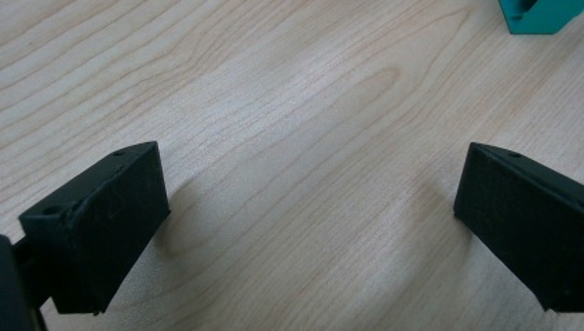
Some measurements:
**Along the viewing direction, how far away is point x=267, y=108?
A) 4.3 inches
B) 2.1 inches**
A)

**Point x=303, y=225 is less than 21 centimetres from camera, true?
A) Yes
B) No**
A)

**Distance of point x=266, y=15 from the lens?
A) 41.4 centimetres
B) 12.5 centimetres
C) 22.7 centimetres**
B)

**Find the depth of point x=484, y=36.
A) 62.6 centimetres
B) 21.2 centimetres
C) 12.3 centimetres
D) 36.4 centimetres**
C)

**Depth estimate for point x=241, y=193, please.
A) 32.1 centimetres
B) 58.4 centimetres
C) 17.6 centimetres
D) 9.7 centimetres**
D)

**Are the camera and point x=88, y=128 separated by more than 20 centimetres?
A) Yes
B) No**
B)

